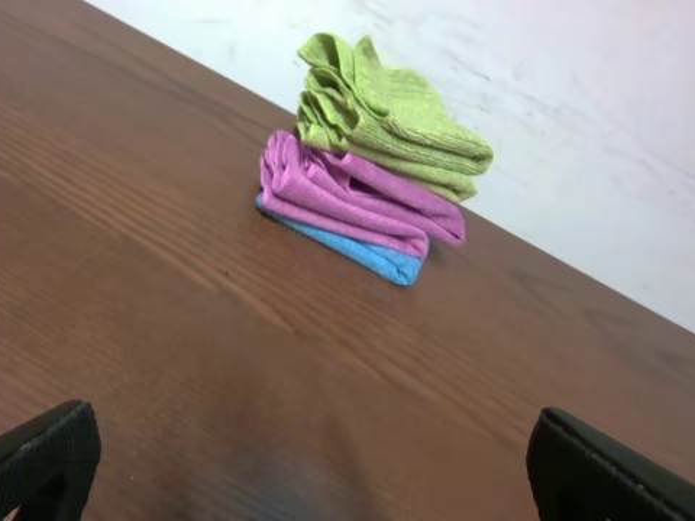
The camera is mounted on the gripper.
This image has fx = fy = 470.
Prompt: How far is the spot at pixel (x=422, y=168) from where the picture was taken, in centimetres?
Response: Around 39.3 cm.

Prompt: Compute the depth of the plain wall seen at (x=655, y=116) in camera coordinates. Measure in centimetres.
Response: I'd estimate 56.4 cm.

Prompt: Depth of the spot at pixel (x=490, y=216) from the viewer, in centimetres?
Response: That's 65.6 cm.

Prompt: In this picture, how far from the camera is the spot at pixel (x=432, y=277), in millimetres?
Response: Looks like 460 mm.

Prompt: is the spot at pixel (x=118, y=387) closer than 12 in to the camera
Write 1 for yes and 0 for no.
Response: 1

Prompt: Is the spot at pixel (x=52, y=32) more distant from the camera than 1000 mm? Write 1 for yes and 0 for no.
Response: 0

